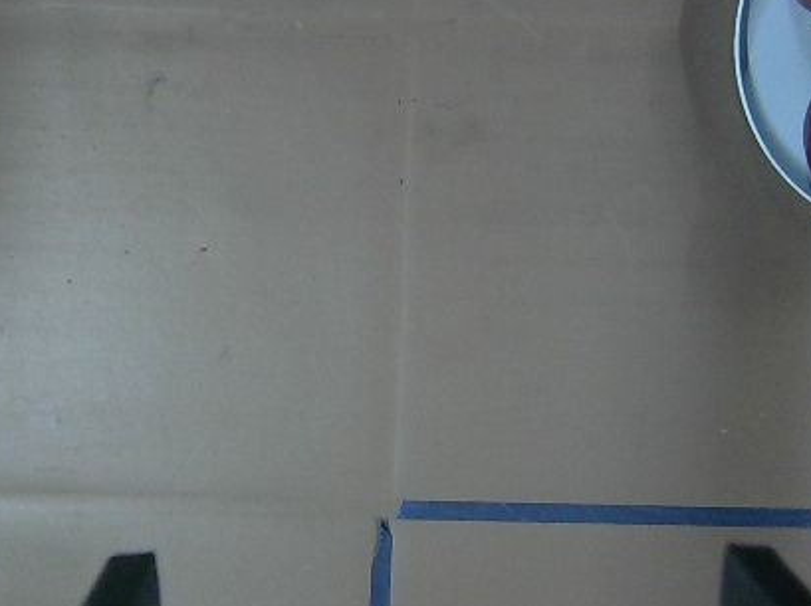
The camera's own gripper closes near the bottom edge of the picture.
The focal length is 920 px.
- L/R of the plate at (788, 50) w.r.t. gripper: Right
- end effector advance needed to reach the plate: 281 mm
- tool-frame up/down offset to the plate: Up: 122 mm
